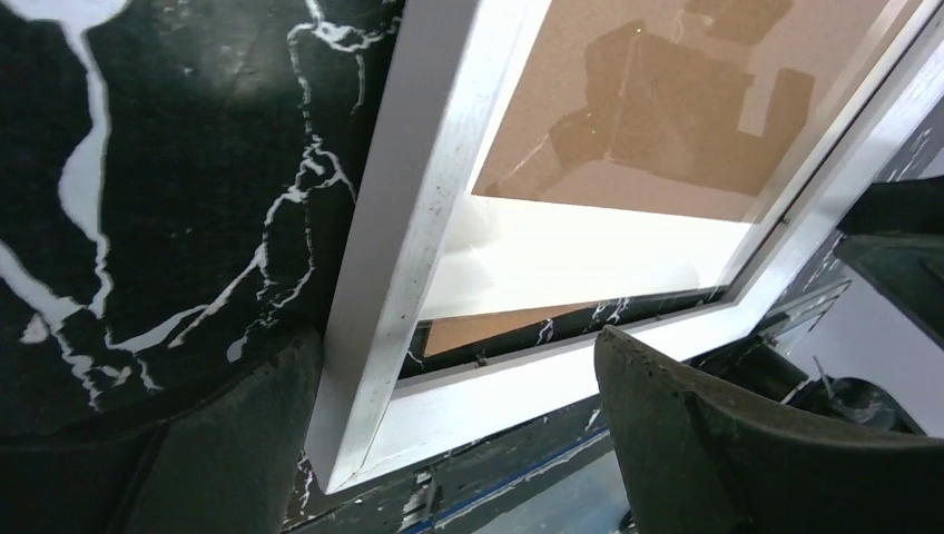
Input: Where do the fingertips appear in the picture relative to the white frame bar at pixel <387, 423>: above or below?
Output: In the picture, the fingertips are above the white frame bar at pixel <387, 423>.
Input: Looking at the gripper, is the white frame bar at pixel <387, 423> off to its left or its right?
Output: Left, no doubt.
